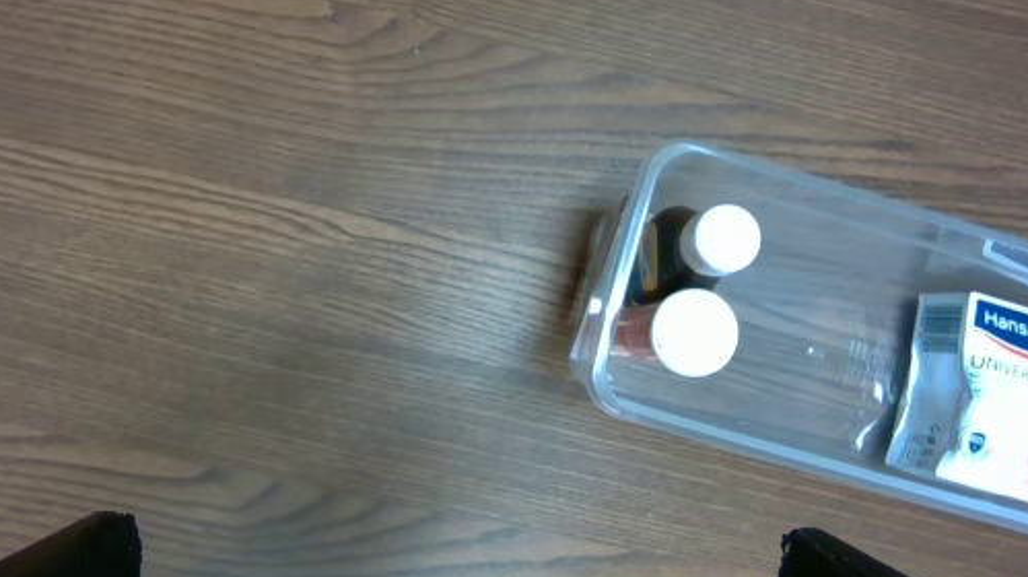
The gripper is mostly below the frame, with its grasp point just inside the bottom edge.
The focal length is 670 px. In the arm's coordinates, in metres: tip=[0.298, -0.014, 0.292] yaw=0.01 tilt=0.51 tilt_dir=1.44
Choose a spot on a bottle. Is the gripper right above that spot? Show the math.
Bottle: pixel (674, 332)
Where the gripper would land: (414, 399)
Gap right in the image ≈ 0.100 m
Gap up in the image ≈ 0.037 m
Image right, in the arm's axes = (cos(yaw), sin(yaw)) = (cos(0.01), sin(0.01)) = (1.000, 0.010)
Image up, in the arm's axes = (-sin(yaw), cos(yaw)) = (-0.010, 1.000)
Move = gap right * image right + gap up * image up = 0.100 * (1.000, 0.010) + 0.037 * (-0.010, 1.000) = (0.100, 0.038) m
Target = tip + move = (0.298, -0.014) + (0.100, 0.038) = (0.398, 0.024) m
Length of the move = sqrt(0.100^2 + 0.038^2) = 0.107 m
Lined up (within 0.02 m)? 0.107 >= 0.02, so no
